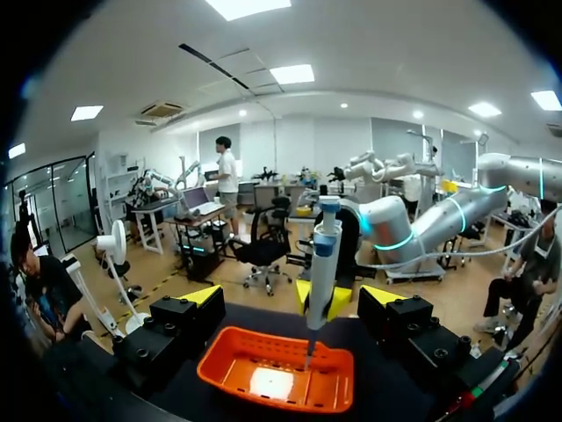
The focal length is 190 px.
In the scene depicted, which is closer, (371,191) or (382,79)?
(382,79)

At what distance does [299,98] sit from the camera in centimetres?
306.3

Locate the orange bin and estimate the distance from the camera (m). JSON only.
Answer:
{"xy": [277, 379], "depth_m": 0.305}

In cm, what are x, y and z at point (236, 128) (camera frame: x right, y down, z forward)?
(-154.5, -265.9, 483.3)

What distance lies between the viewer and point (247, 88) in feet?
8.635

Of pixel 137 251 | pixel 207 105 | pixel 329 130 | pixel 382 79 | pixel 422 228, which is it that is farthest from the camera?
pixel 329 130

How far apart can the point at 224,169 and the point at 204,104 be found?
1.940 metres

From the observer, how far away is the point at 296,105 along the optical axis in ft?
11.731

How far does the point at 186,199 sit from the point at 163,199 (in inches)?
63.80

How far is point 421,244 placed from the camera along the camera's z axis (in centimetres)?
35.7

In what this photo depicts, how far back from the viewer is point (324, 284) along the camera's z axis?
0.172m

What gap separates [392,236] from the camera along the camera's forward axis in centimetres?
37.0

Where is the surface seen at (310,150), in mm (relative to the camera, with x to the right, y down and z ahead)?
(539, -1792, 4593)

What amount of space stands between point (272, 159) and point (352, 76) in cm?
312.6

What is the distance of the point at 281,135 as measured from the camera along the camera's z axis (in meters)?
4.655

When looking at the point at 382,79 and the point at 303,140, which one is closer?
the point at 382,79

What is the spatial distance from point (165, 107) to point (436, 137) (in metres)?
6.839

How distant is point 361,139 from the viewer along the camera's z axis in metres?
4.293

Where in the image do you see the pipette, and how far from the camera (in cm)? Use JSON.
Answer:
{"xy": [322, 255], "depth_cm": 16.2}
